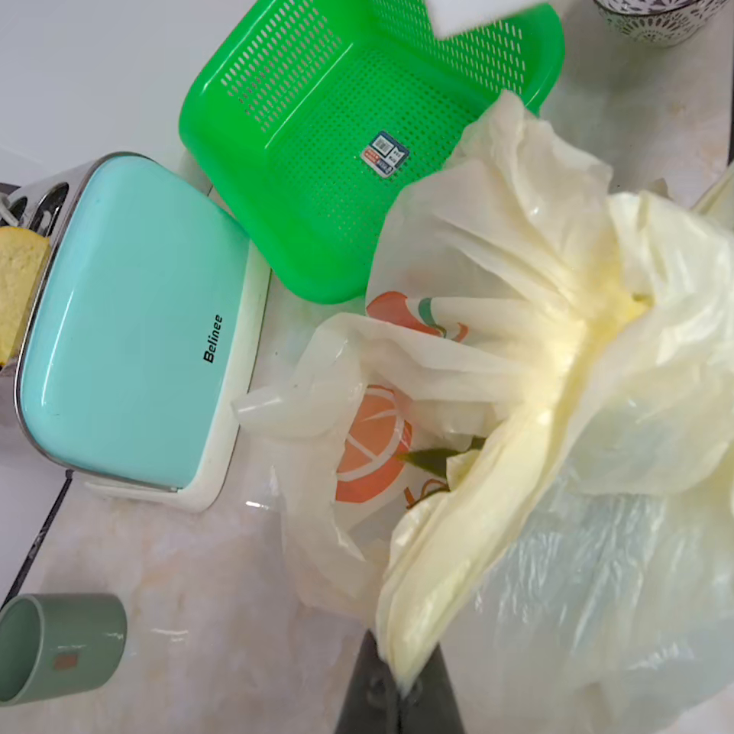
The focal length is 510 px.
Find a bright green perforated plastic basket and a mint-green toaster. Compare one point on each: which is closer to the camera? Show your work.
Bright green perforated plastic basket: at (331, 69), depth ≈ 60.3 cm
Mint-green toaster: at (127, 375), depth ≈ 39.8 cm
Depths: 39.8 < 60.3
Closer to the camera: mint-green toaster
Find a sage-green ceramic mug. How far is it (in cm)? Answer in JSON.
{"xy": [56, 636], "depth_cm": 42.7}
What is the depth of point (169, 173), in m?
0.443
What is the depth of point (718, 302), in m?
0.100
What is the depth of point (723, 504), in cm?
10.7
